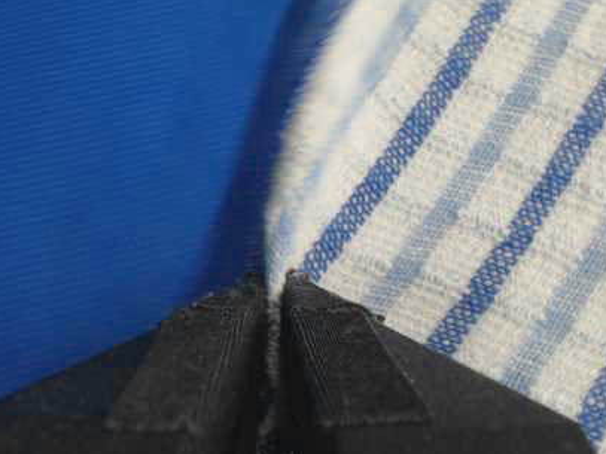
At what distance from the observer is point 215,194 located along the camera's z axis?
15.2cm

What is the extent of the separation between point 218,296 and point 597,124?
0.249ft

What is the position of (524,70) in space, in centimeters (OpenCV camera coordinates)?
(3.9, -2.7, 16.8)

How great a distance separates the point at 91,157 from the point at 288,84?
0.035 metres

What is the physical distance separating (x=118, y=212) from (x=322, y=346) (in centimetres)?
5.2

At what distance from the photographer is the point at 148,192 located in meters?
0.152

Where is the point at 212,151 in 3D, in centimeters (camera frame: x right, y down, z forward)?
(-1.5, -1.2, 15.4)

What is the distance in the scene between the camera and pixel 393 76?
16.5 cm

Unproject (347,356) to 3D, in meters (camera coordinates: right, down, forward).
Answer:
(0.005, 0.015, 0.109)

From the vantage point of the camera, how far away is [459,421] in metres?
0.091

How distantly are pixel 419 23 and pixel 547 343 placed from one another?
2.34 inches

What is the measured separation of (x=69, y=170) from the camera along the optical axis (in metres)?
0.154

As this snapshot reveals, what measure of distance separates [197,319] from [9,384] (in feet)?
0.130

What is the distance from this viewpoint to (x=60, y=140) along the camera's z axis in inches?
6.13

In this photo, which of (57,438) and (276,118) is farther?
(276,118)

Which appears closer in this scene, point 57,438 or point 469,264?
point 57,438

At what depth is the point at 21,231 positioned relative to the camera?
151 mm

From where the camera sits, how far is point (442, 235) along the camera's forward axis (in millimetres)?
157

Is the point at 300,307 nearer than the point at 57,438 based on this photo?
No

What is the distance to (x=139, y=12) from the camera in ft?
0.536
